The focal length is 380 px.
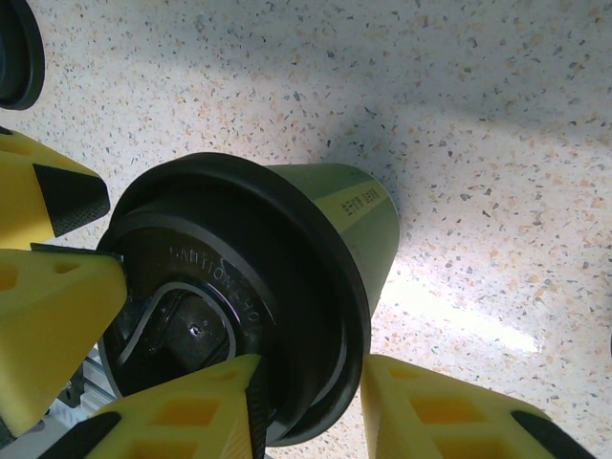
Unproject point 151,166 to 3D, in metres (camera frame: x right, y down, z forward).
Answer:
(-0.105, -0.045, 0.252)

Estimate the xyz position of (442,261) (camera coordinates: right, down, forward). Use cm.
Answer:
(6.7, 1.4, 18.5)

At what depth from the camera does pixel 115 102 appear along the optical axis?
251 mm

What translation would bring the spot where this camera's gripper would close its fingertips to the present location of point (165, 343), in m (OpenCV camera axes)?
(-0.042, -0.003, 0.014)

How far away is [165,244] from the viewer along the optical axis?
3.65 inches

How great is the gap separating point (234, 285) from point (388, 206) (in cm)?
10.6

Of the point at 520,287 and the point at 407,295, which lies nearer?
the point at 520,287

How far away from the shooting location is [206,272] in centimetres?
8.9

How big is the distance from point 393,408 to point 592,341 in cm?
15.3

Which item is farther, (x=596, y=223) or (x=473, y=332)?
(x=473, y=332)

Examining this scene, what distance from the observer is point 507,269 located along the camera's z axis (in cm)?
17.3

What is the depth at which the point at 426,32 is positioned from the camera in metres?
0.161

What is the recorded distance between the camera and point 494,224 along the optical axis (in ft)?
0.558

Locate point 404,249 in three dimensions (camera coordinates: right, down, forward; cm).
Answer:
(4.9, 0.8, 19.2)

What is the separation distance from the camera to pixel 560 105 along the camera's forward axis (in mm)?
147

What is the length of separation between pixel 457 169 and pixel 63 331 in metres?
0.160

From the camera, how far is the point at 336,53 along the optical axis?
179mm

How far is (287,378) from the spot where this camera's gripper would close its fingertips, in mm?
9

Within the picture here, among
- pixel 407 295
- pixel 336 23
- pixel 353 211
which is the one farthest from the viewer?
pixel 407 295

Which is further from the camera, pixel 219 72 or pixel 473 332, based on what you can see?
pixel 219 72

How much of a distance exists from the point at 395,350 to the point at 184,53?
0.210 meters

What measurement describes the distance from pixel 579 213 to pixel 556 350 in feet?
0.215

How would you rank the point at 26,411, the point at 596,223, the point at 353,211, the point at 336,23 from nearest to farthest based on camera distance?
the point at 26,411, the point at 353,211, the point at 596,223, the point at 336,23

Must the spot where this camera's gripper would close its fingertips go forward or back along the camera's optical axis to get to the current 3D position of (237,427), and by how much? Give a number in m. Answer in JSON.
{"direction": "back", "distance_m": 0.032}

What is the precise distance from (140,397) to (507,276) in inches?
6.42

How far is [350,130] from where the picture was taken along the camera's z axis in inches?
7.36

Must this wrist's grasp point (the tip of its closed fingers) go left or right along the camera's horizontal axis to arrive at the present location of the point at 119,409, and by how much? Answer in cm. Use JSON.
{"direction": "left", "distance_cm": 3.4}
